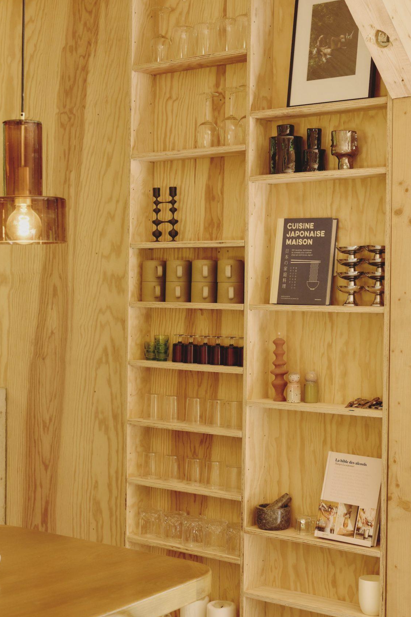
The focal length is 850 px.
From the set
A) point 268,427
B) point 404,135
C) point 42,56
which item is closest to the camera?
point 404,135

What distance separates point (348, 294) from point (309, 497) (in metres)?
0.87

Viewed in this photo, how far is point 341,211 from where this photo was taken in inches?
135

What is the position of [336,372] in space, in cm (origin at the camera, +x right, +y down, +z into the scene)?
(53, 26, 343)

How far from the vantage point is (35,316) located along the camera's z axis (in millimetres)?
4338

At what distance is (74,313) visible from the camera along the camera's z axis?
4.18 metres

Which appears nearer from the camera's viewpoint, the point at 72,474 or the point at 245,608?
the point at 245,608

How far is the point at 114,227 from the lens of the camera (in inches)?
159

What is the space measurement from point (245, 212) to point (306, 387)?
76 cm

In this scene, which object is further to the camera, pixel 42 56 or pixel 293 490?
pixel 42 56

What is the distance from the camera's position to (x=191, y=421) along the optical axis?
12.2ft

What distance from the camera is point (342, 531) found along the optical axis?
3248 mm

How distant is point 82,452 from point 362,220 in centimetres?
178

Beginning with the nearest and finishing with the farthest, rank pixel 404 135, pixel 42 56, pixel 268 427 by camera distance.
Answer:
pixel 404 135 → pixel 268 427 → pixel 42 56

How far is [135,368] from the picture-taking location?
12.6 feet

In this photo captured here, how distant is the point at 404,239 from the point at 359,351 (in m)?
0.55

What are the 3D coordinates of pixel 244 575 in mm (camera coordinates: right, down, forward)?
(157, 1083, 3438)

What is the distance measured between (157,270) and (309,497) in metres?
1.19

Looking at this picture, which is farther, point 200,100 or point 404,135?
point 200,100

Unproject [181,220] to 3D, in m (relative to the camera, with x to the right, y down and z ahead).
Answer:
(-0.11, -0.40, 3.87)

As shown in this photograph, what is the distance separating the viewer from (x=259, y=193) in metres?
3.51

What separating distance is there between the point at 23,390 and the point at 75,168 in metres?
1.16

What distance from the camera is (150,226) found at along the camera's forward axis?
12.9 ft
